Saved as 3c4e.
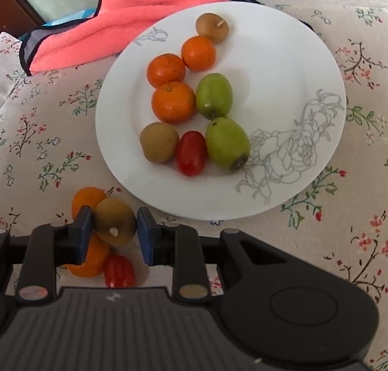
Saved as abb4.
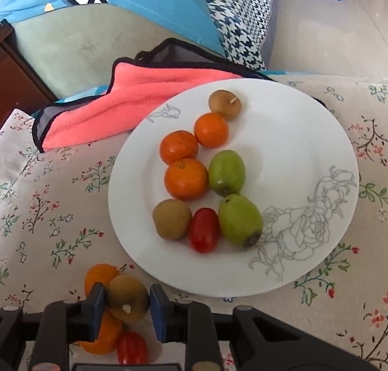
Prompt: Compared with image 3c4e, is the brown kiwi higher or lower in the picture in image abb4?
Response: lower

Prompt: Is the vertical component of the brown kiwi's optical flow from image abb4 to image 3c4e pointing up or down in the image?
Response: up

